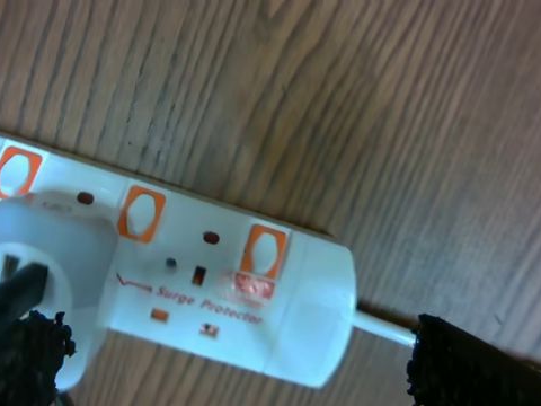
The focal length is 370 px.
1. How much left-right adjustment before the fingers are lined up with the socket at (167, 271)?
3.2 centimetres to the left
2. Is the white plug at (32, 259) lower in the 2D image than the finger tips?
no
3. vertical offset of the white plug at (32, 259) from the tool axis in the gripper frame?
0.5 centimetres up
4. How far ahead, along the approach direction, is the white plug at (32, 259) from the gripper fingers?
2.6 centimetres
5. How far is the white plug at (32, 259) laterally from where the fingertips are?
6.8 centimetres to the left
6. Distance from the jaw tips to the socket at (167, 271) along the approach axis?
5.5 centimetres
